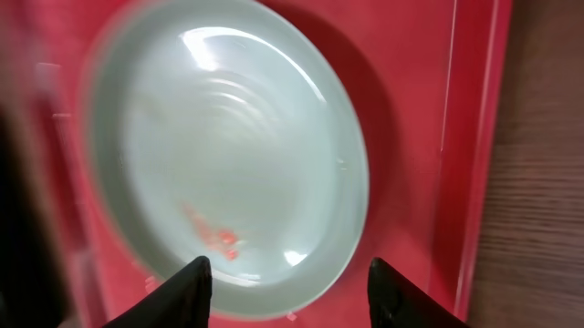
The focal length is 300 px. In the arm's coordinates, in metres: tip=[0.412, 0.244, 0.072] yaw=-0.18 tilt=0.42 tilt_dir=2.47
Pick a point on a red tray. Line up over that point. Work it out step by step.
Red tray: pixel (412, 51)
Where the gripper would land: (337, 201)
Gap right in the picture ≈ 0.030 m
Gap up in the picture ≈ 0.074 m
Picture right, in the arm's axes = (cos(yaw), sin(yaw)) = (cos(-0.18), sin(-0.18)) = (0.984, -0.179)
Picture up, in the arm's axes = (-sin(yaw), cos(yaw)) = (0.179, 0.984)
Move = gap right × picture right + gap up × picture up = 0.030 × (0.984, -0.179) + 0.074 × (0.179, 0.984) = (0.043, 0.067) m
Target = tip + move = (0.412, 0.244) + (0.043, 0.067) = (0.455, 0.311) m
Length of the move = √(0.043² + 0.067²) = 0.080 m
Already lined up (within 0.02 m)? 0.080 ≥ 0.02, so no
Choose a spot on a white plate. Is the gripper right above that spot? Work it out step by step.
White plate: pixel (225, 147)
Where the gripper would land: (337, 201)
Gap right in the picture ≈ -0.068 m
Gap up in the picture ≈ 0.024 m
Picture right, in the arm's axes = (cos(yaw), sin(yaw)) = (cos(-0.18), sin(-0.18)) = (0.984, -0.179)
Picture up, in the arm's axes = (-sin(yaw), cos(yaw)) = (0.179, 0.984)
Move = gap right × picture right + gap up × picture up = -0.068 × (0.984, -0.179) + 0.024 × (0.179, 0.984) = (-0.063, 0.036) m
Target = tip + move = (0.412, 0.244) + (-0.063, 0.036) = (0.349, 0.280) m
Length of the move = √((-0.063)² + 0.036²) = 0.073 m
Lined up (within 0.02 m)? 0.073 ≥ 0.02, so no
